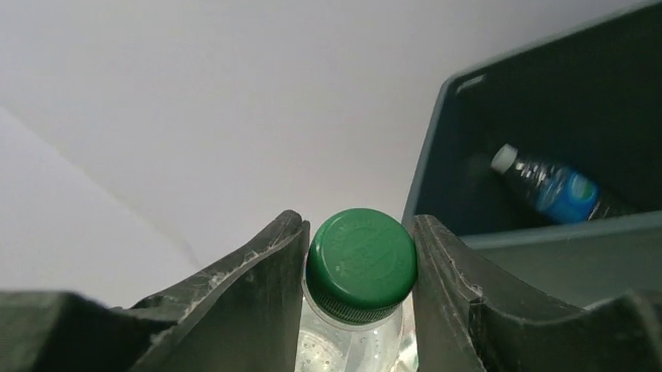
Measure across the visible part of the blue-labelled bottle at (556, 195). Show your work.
True span ≈ 6.4 cm
Edge pixels: (544, 215), (573, 170)
Apparent span = √((573 - 544)² + (215 - 170)²) = 54 px
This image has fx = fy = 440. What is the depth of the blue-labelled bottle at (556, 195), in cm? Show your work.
Distance = focal length · true span / apparent span = 440 · 6.4 / 54 = 52.1 cm
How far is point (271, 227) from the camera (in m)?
0.127
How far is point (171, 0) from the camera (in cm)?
61.5
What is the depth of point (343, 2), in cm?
57.4
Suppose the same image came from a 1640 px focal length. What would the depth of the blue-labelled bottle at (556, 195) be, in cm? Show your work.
Distance = focal length · true span / apparent span = 1640 · 6.4 / 54 = 194.4 cm
